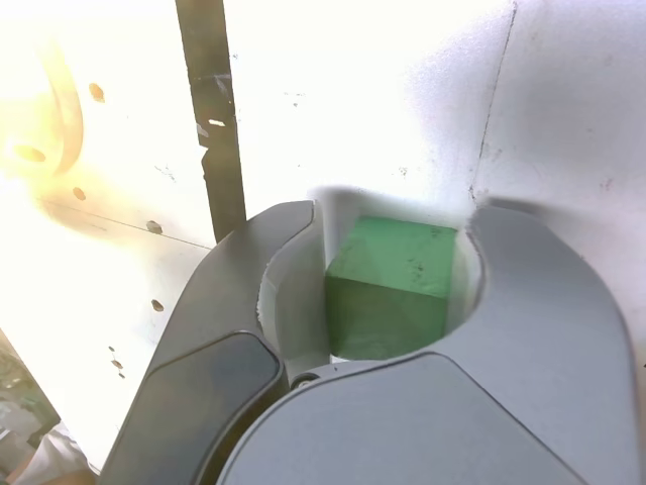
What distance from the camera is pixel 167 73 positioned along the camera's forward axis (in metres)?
0.16

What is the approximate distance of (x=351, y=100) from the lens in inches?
5.32

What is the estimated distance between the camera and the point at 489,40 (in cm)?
11.1

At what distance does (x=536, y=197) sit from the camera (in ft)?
0.42

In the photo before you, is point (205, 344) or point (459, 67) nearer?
point (205, 344)

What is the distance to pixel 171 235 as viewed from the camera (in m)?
0.21

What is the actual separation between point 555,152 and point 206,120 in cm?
12.8

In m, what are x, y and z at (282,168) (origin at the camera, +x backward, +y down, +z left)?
(-0.161, -0.030, 0.016)

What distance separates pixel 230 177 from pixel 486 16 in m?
0.11

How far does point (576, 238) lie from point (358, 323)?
3.12 inches

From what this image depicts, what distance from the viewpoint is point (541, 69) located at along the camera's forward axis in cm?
11.0

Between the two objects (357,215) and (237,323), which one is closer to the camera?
(237,323)

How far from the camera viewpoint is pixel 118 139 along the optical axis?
187 mm

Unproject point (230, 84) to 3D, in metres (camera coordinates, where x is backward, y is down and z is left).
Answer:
(-0.149, -0.060, 0.034)

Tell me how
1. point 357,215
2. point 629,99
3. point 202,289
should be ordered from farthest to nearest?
1. point 357,215
2. point 629,99
3. point 202,289

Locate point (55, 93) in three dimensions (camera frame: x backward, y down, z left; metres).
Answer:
(-0.175, -0.067, 0.119)

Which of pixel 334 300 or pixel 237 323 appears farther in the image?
pixel 334 300

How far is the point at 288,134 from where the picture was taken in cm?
15.1

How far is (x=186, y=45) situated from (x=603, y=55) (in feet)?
0.44

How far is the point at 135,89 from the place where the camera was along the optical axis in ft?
0.55

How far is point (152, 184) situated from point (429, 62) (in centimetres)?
14.1

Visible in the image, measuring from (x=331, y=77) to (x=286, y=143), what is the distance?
3.2 centimetres

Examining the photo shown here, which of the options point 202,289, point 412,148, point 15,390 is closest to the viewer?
point 202,289
